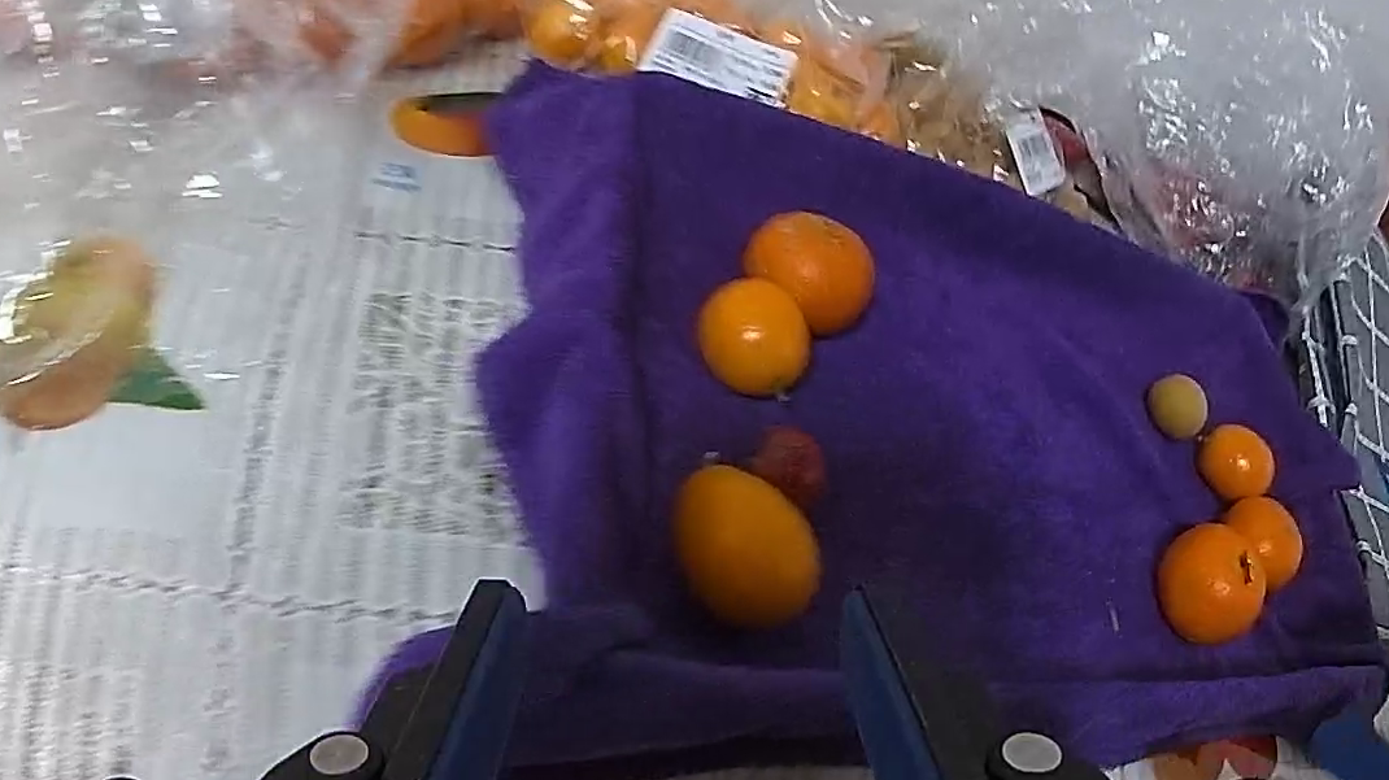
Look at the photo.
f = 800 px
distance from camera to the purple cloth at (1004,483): 0.250m.
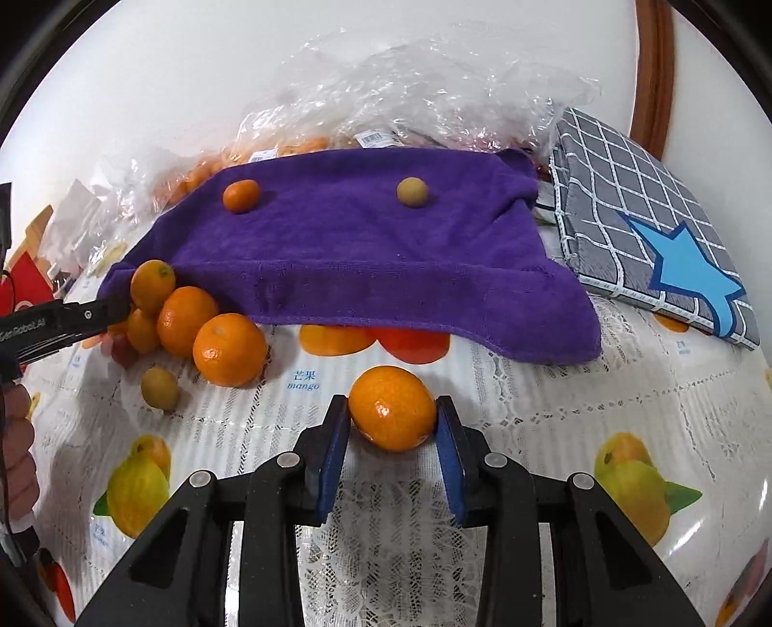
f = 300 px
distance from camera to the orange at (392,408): 0.102m.
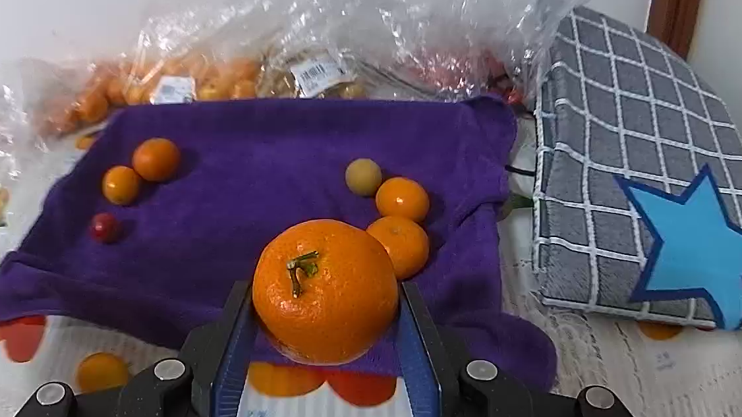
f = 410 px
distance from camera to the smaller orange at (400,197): 0.259m.
